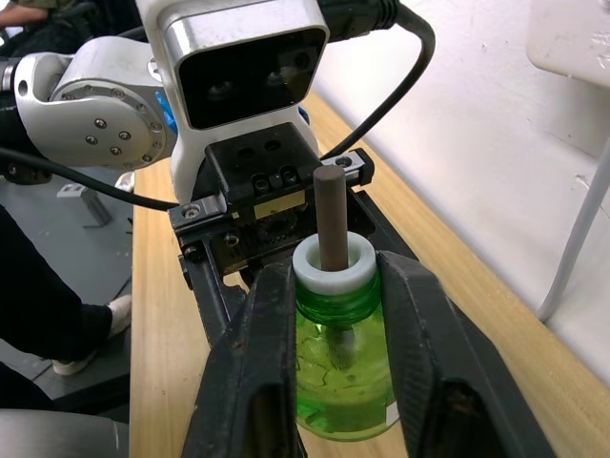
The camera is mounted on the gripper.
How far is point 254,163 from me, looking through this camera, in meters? That's 0.128 m.
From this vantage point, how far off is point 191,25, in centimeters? Roughly 8.9 cm.
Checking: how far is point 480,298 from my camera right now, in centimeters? About 29.2 cm from the camera.
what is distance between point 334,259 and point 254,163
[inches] Roughly 2.1 in in a straight line.
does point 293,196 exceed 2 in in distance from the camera Yes.
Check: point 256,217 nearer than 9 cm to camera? No.
